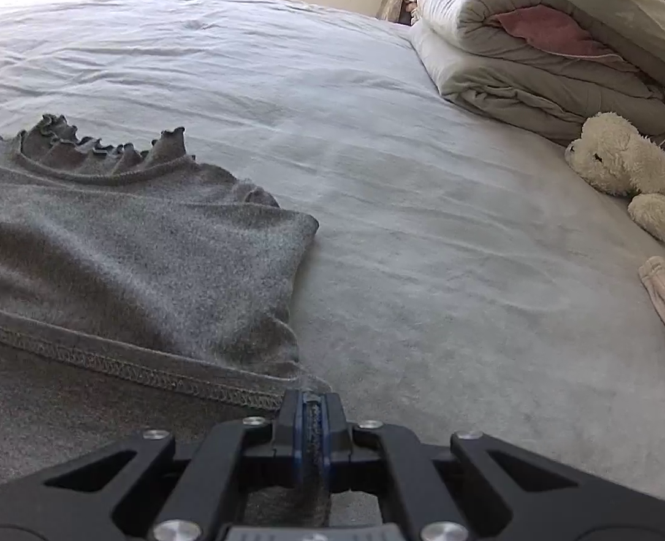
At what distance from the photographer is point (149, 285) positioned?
0.646 ft

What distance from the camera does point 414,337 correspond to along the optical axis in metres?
0.23

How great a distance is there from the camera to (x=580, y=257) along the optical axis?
1.192ft

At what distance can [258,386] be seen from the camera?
15.8 cm

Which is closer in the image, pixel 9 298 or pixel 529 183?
pixel 9 298

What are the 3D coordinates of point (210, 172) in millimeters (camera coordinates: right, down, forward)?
(-85, -69, 307)

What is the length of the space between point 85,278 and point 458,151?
0.40 metres

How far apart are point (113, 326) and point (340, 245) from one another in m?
0.15

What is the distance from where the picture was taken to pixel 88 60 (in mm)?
479

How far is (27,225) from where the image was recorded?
20.0cm

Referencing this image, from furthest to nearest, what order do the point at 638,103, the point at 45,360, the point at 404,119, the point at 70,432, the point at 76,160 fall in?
the point at 638,103 → the point at 404,119 → the point at 76,160 → the point at 45,360 → the point at 70,432

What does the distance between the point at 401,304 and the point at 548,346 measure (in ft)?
0.33

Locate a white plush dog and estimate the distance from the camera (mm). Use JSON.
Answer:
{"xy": [663, 178], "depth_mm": 464}

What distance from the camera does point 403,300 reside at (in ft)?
0.84

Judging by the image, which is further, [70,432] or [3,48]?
[3,48]

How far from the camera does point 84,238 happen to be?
0.21m

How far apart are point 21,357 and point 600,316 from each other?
0.36 m

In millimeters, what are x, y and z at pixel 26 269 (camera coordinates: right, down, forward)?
(-152, -2, 190)
